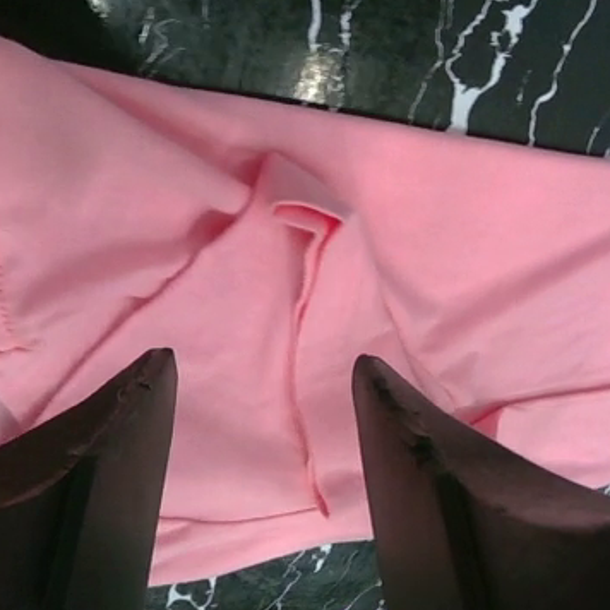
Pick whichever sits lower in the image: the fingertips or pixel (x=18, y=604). pixel (x=18, y=604)
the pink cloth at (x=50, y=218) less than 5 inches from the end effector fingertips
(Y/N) Y
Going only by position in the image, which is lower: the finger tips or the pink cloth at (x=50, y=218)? the finger tips
